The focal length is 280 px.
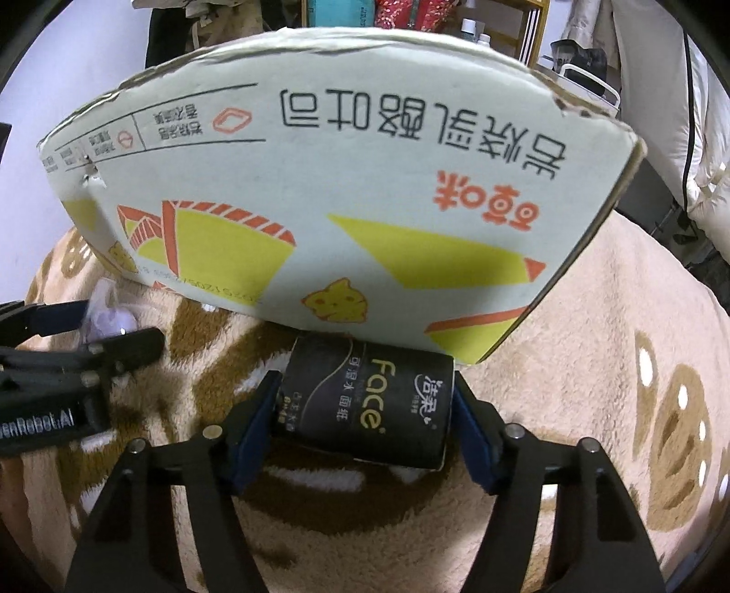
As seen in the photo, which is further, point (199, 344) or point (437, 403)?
point (199, 344)

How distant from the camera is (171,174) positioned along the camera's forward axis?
0.197 ft

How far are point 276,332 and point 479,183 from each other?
0.110 meters

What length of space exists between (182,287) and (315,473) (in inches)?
4.18

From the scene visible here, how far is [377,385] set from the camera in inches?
3.86

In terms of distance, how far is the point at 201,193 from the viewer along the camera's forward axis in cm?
6.5

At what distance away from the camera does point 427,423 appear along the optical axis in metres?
0.091

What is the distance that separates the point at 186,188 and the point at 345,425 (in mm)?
91

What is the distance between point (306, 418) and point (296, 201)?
7.2cm

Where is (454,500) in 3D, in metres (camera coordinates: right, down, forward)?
(0.038, 0.083, 0.093)

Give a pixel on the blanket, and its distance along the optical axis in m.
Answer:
(593, 365), 0.125 m

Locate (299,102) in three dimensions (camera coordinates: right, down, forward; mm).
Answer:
(-12, -37, 42)

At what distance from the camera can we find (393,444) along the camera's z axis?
87 millimetres

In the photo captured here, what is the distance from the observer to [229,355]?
4.80 inches

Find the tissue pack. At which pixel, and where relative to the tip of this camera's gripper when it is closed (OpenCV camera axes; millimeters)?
(365, 406), offset (-1, 0, -35)

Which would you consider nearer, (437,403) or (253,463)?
(253,463)

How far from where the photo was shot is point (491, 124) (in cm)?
3.9

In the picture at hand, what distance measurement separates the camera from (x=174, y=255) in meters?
0.095

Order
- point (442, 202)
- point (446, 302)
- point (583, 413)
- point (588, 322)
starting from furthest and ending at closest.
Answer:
point (588, 322) > point (583, 413) > point (446, 302) > point (442, 202)
